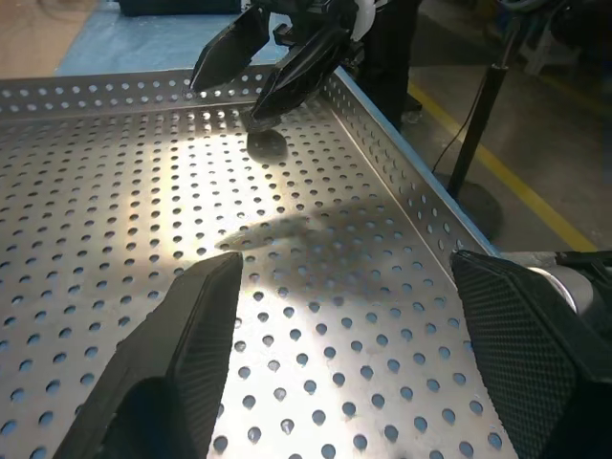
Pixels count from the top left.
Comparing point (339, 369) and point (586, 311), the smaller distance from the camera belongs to point (339, 369).
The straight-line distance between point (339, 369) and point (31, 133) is 35.0 centimetres.
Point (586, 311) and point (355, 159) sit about 25.3 centimetres from each other.
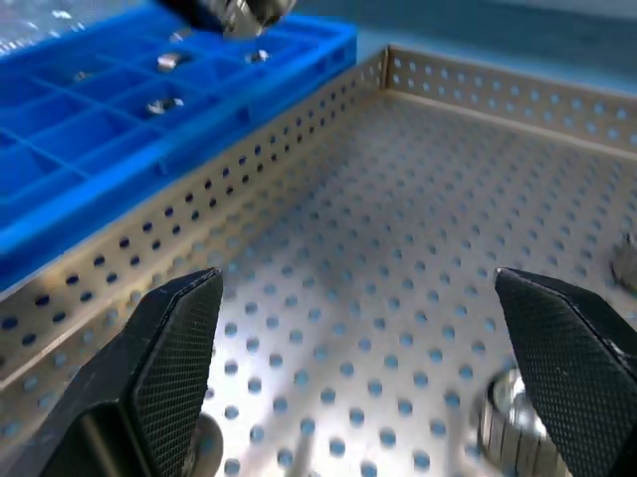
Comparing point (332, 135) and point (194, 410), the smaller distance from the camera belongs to point (194, 410).
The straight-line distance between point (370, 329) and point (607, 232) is 16.4 centimetres.
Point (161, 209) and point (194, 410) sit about 16.7 centimetres from each other.
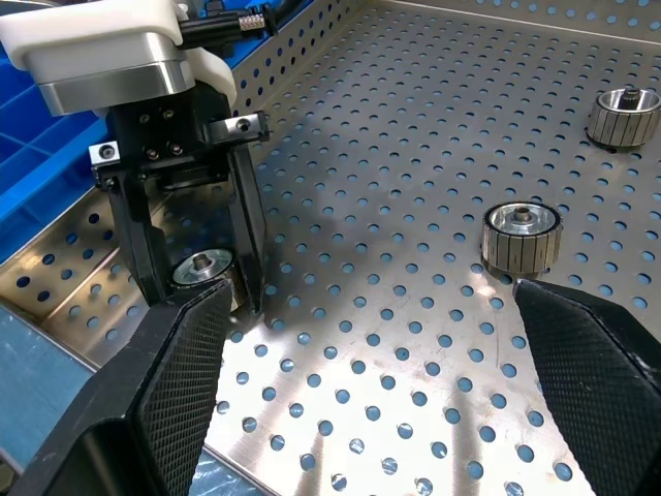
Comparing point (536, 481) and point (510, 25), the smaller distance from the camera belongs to point (536, 481).
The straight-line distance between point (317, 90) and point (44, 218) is 21.3 centimetres.
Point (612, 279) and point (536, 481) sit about 10.7 centimetres from each other.
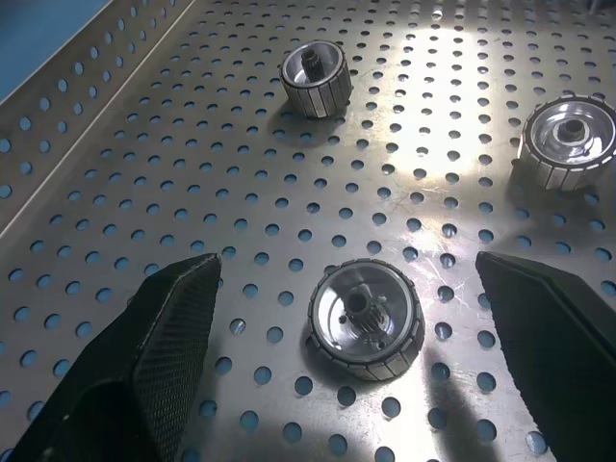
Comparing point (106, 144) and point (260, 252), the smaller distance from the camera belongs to point (260, 252).
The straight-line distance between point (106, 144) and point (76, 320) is 10.4 centimetres.
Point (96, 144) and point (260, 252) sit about 12.4 centimetres from each other.
